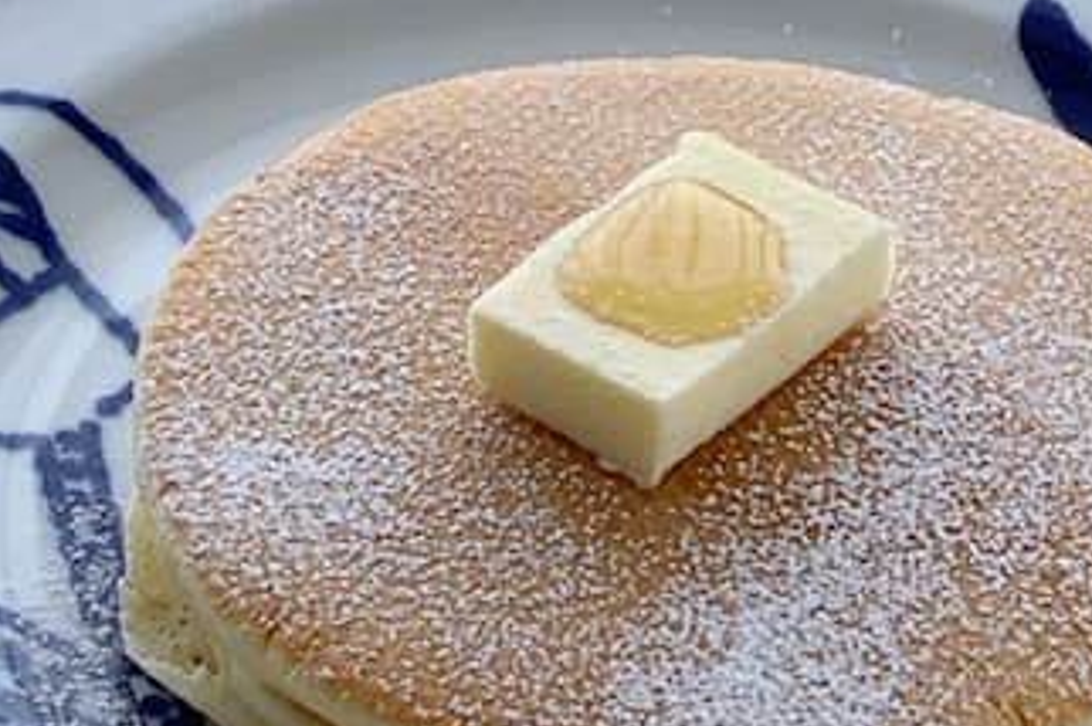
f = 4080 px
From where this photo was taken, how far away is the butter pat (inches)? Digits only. 16.3
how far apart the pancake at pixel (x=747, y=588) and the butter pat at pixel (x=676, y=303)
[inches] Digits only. 1.2
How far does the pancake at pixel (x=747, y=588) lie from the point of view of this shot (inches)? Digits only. 15.9
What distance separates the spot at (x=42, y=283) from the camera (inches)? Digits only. 18.1
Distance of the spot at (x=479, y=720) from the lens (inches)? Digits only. 15.6
